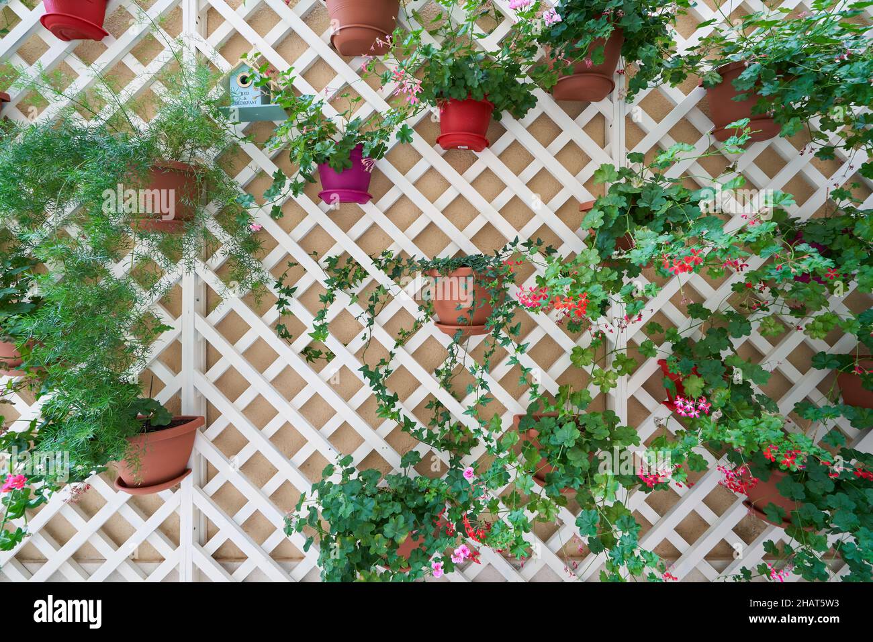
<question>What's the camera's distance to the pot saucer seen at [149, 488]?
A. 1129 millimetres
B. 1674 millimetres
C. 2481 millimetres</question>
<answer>A. 1129 millimetres</answer>
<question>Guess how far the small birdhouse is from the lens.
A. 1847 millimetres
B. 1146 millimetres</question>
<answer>B. 1146 millimetres</answer>
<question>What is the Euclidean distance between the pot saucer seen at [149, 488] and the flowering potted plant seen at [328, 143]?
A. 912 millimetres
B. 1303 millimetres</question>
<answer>A. 912 millimetres</answer>
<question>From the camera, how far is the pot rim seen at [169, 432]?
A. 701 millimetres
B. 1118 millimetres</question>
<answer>B. 1118 millimetres</answer>
